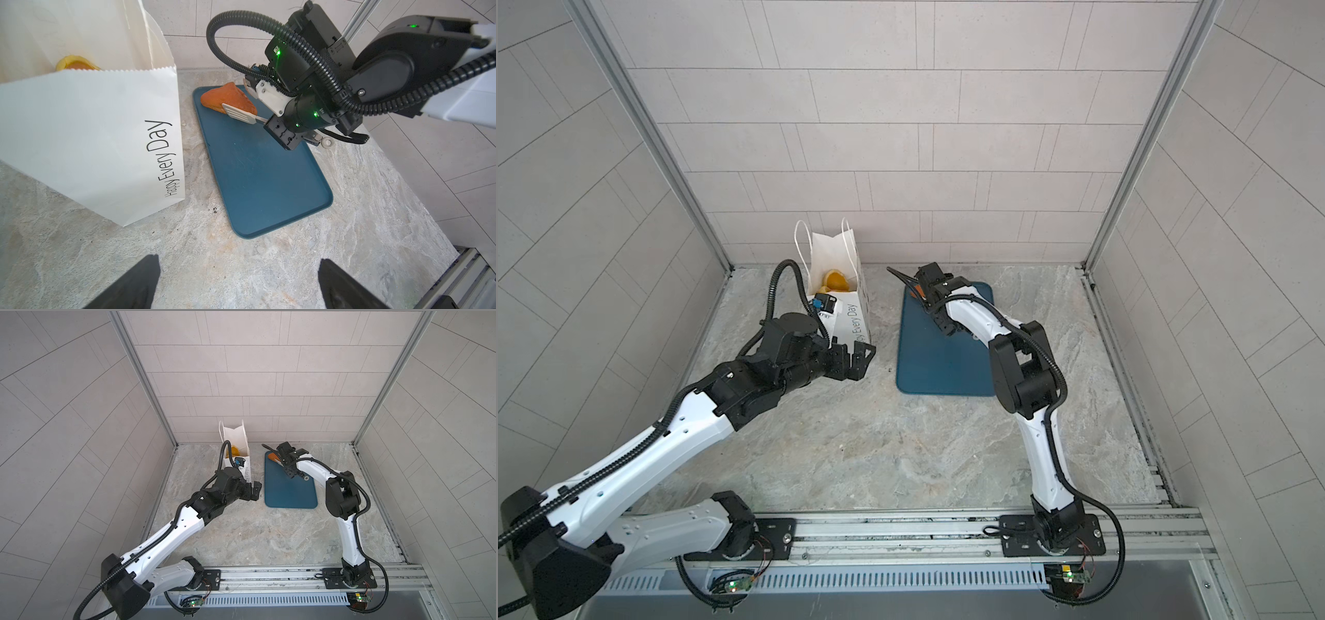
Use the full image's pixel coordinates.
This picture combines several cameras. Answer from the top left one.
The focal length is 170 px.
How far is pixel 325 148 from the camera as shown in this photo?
514mm

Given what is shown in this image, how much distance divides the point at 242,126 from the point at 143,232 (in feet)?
1.020

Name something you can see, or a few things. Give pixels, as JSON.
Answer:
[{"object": "similar hose", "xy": [241, 64]}]

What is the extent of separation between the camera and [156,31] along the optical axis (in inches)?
5.17

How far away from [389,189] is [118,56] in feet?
2.326

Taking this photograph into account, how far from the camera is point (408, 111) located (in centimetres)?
15.6

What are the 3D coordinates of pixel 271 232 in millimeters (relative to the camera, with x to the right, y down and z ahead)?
(65, 137, 362)

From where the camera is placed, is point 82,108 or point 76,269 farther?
point 76,269

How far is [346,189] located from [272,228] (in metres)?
0.250

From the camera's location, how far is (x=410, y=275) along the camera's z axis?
15.90 inches

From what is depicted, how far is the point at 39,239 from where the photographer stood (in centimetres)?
26.5

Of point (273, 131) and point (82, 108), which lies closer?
point (82, 108)

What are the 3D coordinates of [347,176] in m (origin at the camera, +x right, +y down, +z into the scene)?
(0.302, 0.036, 0.487)

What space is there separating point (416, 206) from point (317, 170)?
1.107 feet

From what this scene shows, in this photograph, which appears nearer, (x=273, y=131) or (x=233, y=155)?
(x=273, y=131)

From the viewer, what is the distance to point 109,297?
62 mm

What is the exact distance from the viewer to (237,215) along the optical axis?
356mm

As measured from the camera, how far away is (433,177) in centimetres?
53.8
